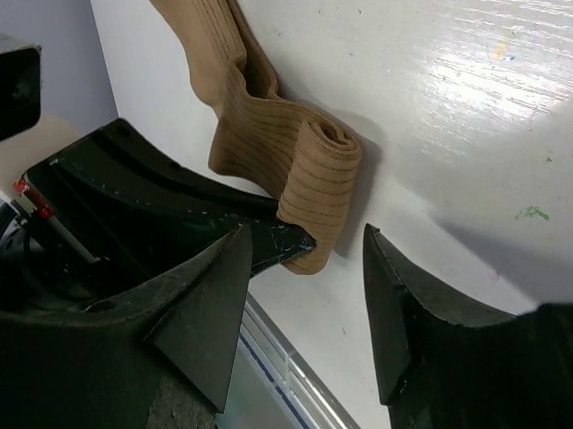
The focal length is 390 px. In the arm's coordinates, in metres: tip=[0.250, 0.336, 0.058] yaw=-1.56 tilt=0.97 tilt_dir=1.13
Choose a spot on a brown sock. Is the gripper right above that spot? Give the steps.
Brown sock: at (242, 119)
Where the gripper would land: (391, 199)
Offset right in the image: about -0.093 m
Offset up in the image: about 0.015 m
Image right, in the arm's axes = (cos(yaw), sin(yaw)) = (cos(-1.56), sin(-1.56)) = (0.011, -1.000)
Image up, in the arm's axes = (-sin(yaw), cos(yaw)) = (1.000, 0.011)
Move = offset right * image right + offset up * image up = -0.093 * (0.011, -1.000) + 0.015 * (1.000, 0.011) = (0.014, 0.093) m
New position = tip + move = (0.250, 0.336) + (0.014, 0.093) = (0.264, 0.429) m
Distance to move = sqrt(0.014^2 + 0.093^2) = 0.094 m
Lined up (within 0.02 m)? 0.094 >= 0.02, so no
